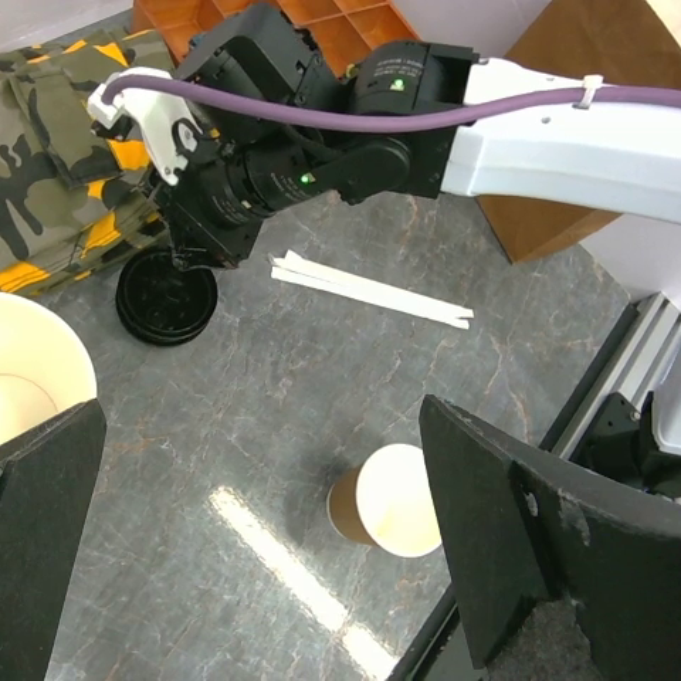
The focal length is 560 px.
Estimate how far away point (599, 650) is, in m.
0.07
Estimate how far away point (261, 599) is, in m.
0.47
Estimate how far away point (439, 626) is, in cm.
51.6
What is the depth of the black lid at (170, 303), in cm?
51.0
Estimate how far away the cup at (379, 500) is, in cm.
42.6
